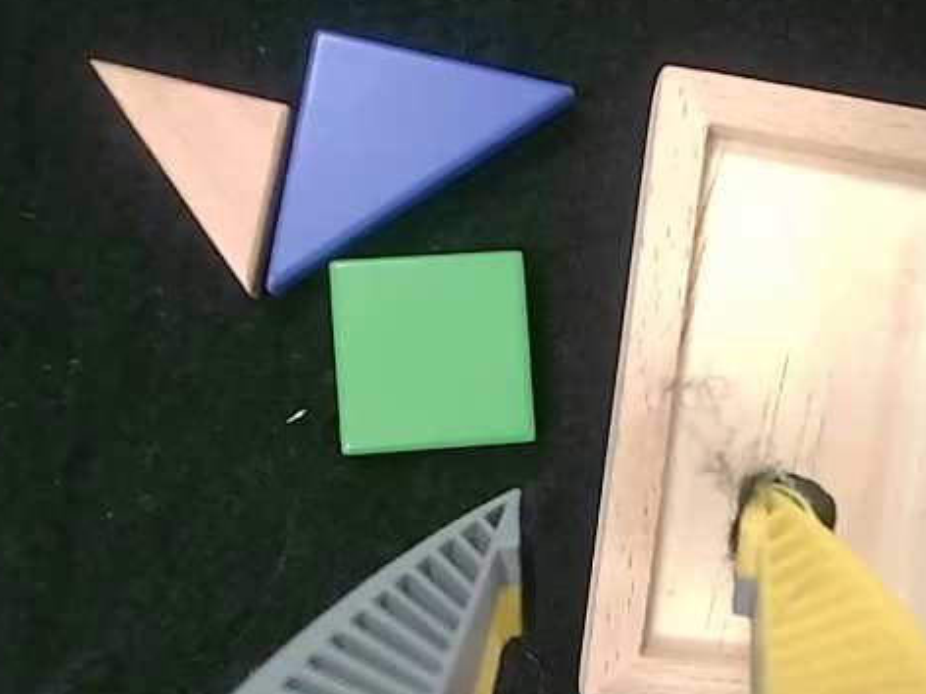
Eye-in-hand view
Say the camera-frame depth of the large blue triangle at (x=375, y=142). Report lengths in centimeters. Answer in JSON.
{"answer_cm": 16.1}

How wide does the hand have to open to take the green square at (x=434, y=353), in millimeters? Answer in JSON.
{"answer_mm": 35}

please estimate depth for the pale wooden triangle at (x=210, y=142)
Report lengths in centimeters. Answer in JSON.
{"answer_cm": 16.1}

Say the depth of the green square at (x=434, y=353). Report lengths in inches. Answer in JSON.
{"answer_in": 6.3}

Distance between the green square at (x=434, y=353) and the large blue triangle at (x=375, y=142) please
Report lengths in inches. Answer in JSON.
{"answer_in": 1.6}

